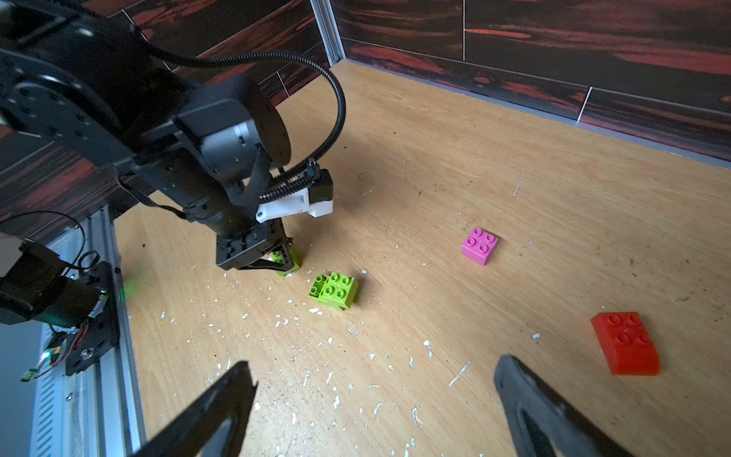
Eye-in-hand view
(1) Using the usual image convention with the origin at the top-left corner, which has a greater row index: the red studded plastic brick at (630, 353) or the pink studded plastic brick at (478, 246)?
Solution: the red studded plastic brick
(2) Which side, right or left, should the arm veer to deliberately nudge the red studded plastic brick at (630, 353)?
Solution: right
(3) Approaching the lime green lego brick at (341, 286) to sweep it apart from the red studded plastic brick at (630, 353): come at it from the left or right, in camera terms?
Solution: right
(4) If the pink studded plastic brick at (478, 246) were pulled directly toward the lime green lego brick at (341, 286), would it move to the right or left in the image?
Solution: left
